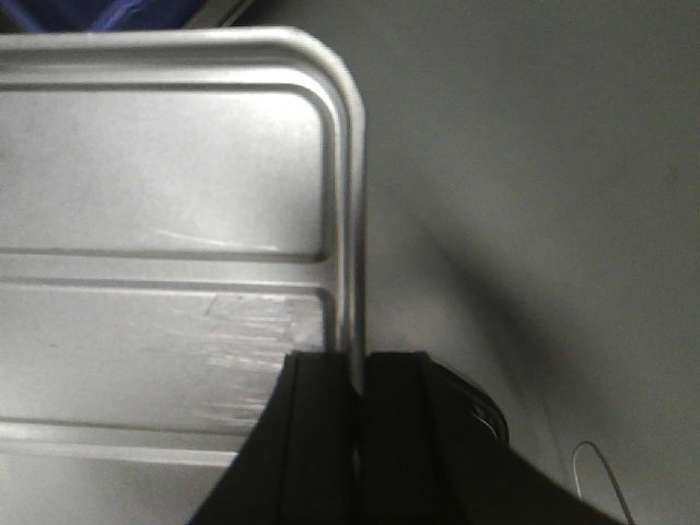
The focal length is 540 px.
distance camera to the spot at (x=32, y=354)	0.14 m
the spot at (x=16, y=223) distance from the tray near (x=165, y=219)	0.04 m
depth at the tray near (x=165, y=219)	0.13 m
farther from lens, the spot at (x=321, y=50) or the spot at (x=16, y=223)	the spot at (x=16, y=223)
the spot at (x=508, y=465) z distance from camera	0.07 m
the spot at (x=21, y=109) camera range	0.13 m
